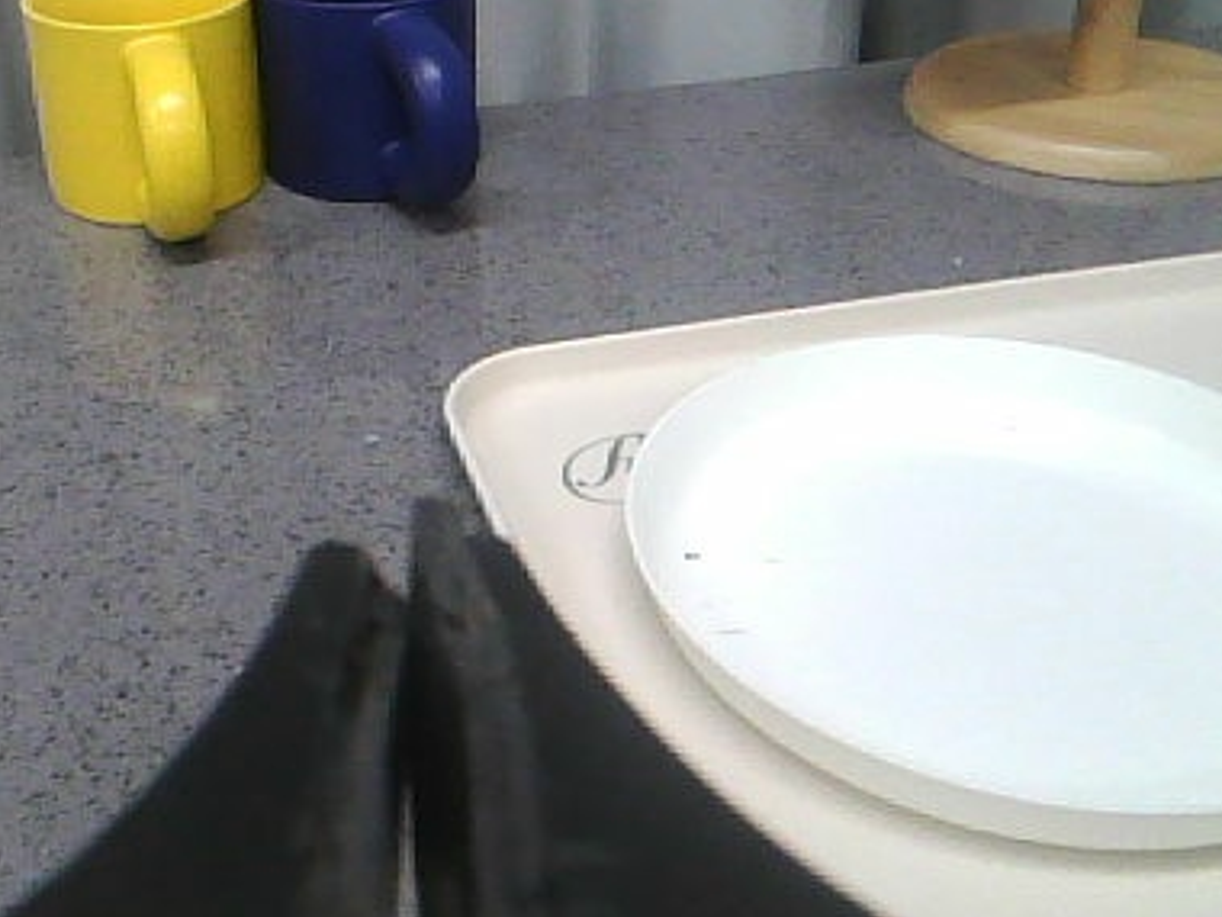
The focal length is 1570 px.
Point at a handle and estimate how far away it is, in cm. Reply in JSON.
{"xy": [159, 59], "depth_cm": 56.6}
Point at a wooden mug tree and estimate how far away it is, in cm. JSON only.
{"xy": [1088, 101], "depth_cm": 65.2}
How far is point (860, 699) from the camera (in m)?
0.36
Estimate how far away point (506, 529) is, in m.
0.41
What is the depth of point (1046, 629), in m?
0.38
